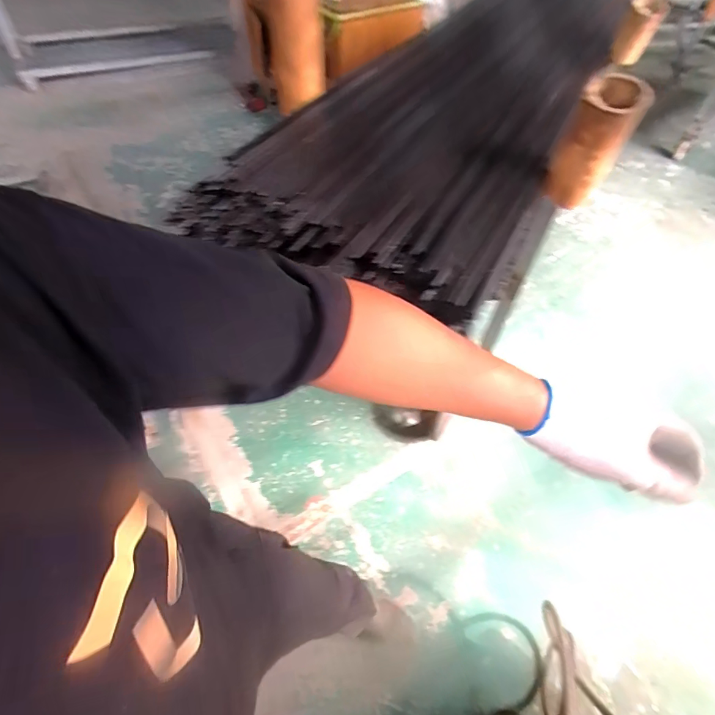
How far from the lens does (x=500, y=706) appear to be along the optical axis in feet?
3.851

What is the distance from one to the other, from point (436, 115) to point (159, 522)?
0.971 meters

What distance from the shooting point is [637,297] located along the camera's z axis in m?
2.170

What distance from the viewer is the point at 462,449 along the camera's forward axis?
5.189ft

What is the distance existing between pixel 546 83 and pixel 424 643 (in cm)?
155.9

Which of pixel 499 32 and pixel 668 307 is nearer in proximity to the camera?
pixel 499 32

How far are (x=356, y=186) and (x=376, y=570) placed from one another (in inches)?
45.83

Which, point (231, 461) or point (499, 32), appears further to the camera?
point (231, 461)

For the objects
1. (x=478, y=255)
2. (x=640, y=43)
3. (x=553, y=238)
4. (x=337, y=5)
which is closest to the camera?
(x=478, y=255)

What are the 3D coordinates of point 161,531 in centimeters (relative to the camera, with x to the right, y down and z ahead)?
(-11.7, 10.4, 25.2)

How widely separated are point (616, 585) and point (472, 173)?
4.563 ft

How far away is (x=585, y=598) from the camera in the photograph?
1.342 m

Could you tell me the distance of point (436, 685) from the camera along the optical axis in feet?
3.864

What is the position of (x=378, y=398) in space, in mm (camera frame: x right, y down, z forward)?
(19, 37, 381)

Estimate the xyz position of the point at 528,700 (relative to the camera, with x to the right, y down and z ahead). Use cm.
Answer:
(47.4, 95.3, 118.1)

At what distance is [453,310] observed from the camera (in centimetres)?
57.8

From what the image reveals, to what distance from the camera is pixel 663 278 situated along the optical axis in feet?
7.163

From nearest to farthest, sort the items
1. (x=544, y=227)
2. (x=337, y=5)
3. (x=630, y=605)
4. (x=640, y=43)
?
(x=544, y=227), (x=640, y=43), (x=630, y=605), (x=337, y=5)

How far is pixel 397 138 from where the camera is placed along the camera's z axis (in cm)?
82.9

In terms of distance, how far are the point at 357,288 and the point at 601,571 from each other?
4.985ft

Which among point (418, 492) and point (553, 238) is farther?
point (553, 238)

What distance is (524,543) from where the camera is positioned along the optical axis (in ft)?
4.677

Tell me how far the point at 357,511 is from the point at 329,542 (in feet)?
0.461
